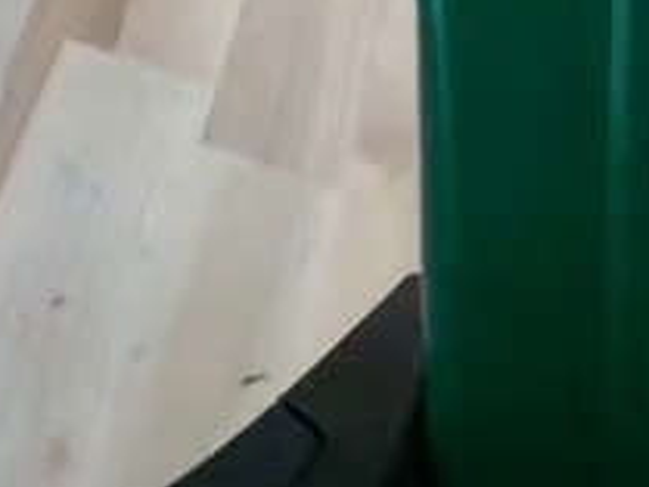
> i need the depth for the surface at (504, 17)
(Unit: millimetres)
The camera is 60 millimetres from the surface at (504, 17).
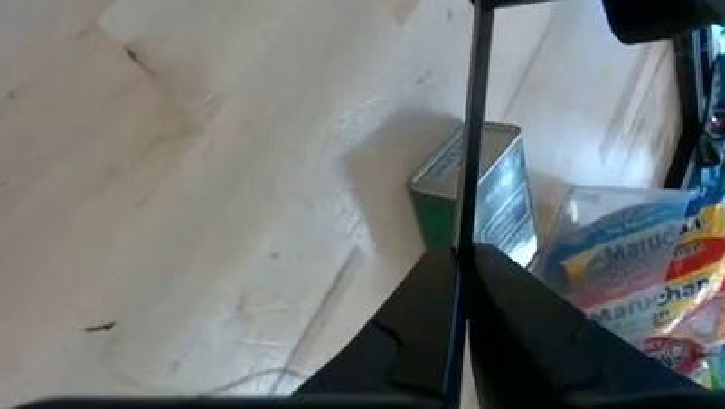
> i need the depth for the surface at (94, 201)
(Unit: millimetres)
The camera is 164 millimetres from the surface at (94, 201).
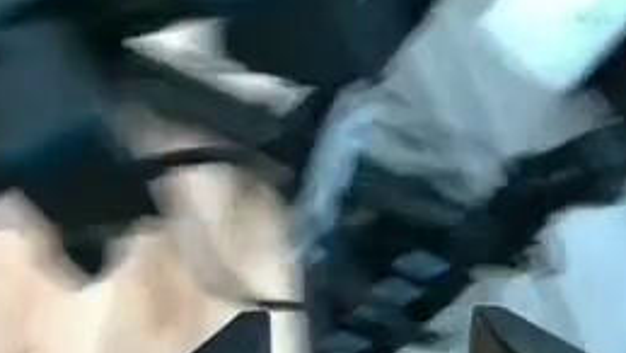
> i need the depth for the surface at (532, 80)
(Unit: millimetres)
The camera is 4224 millimetres from the surface at (532, 80).
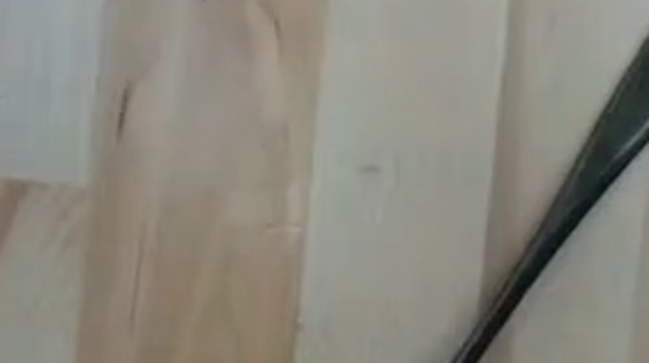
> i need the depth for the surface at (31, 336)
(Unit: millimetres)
The camera is 146 millimetres from the surface at (31, 336).
